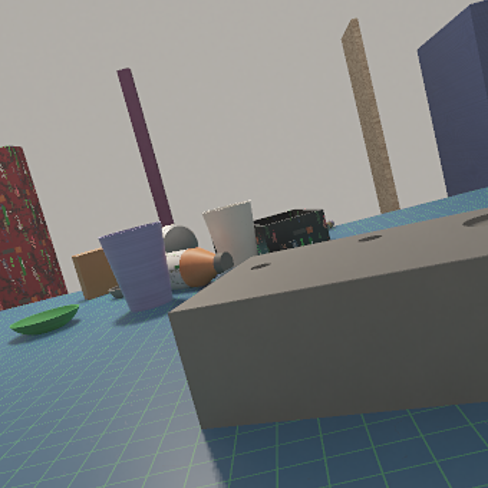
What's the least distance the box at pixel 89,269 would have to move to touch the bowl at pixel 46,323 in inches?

5.2 inches.

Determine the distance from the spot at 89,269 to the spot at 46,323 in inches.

9.2 inches.

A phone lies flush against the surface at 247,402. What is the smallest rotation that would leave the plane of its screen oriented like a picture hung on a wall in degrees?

0°.

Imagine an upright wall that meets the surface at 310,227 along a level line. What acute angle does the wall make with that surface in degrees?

0°.

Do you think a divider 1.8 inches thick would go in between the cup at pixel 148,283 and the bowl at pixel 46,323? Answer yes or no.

Yes.

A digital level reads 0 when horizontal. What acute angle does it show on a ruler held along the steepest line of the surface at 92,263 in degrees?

90°.

